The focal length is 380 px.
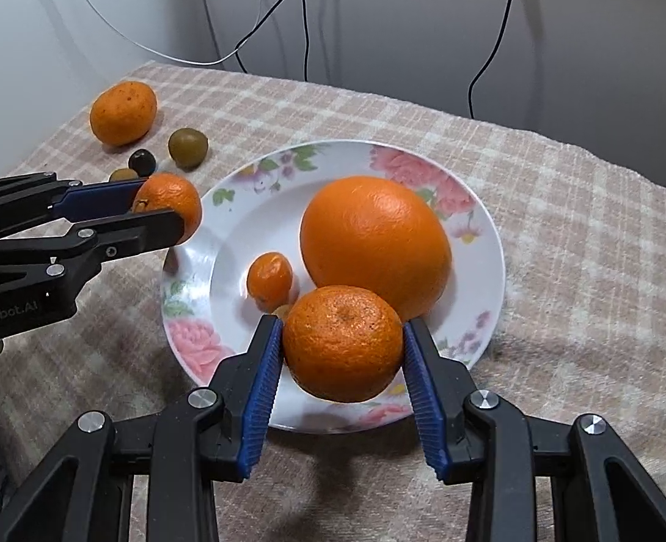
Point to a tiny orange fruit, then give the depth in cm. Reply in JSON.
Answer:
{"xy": [269, 279], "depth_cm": 19.3}

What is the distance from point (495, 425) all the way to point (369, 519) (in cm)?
10.6

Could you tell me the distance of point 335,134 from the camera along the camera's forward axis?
0.295 metres

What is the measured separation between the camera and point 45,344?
0.669 ft

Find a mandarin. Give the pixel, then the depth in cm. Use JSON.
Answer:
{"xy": [343, 345], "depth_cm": 10.6}

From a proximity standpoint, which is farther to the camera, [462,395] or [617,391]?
[617,391]

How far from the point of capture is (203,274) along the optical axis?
0.203m

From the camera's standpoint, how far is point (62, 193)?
159 mm

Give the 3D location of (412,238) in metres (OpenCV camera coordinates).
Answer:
(0.032, -0.013, 0.149)

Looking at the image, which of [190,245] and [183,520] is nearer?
[183,520]

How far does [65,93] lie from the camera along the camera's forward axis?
377 mm

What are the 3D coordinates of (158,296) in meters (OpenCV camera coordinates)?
(-0.109, 0.018, 0.219)

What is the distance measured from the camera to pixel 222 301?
0.200 m

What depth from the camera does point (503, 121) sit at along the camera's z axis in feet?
1.390

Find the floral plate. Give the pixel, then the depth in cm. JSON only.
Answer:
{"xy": [483, 237], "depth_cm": 18.6}

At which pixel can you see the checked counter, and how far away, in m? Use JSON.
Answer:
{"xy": [611, 237], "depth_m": 0.209}

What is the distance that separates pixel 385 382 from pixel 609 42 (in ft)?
1.373

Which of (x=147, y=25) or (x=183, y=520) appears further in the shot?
(x=147, y=25)

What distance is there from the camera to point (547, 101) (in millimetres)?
368

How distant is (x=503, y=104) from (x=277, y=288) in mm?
389

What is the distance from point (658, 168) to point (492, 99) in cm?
24.5
